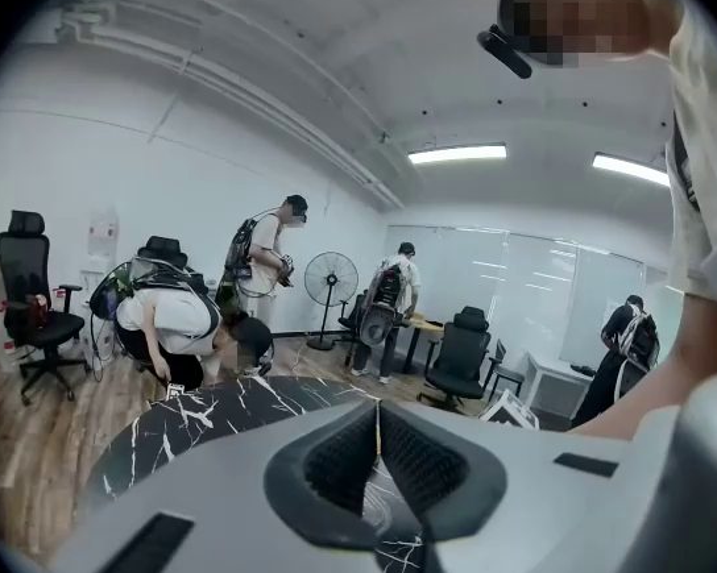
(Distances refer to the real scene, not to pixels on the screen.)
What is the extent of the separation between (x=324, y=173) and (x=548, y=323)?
3923 mm

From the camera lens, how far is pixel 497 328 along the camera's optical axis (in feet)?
7.887

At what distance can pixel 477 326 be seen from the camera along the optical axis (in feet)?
6.097

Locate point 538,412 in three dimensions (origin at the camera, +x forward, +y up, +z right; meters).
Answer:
(1.673, -1.593, 2.308)

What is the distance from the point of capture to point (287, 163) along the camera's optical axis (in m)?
2.499

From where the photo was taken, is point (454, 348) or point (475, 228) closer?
point (454, 348)

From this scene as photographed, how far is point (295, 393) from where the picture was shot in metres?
0.520

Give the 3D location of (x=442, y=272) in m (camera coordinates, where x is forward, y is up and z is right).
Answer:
(3.051, 0.250, 1.344)

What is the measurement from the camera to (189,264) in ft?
6.099

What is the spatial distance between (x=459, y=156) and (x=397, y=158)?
135.8cm

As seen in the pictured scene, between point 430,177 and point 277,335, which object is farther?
point 430,177

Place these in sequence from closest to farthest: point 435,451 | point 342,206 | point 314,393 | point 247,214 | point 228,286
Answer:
point 435,451 < point 314,393 < point 228,286 < point 247,214 < point 342,206

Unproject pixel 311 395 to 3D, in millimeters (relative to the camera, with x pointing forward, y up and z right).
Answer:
(527, -318, -142)

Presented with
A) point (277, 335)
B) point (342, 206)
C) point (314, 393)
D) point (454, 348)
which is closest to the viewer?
point (314, 393)

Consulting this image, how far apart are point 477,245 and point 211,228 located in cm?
356.3

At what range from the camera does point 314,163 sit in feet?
9.136

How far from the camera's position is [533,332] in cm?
208.9

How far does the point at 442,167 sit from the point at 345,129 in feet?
5.919

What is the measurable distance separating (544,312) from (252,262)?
340.4cm

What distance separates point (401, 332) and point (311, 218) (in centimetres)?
236.5

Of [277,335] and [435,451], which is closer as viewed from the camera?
[435,451]

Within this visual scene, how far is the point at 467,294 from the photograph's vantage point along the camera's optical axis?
9.034 feet

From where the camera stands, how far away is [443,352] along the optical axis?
1.858m
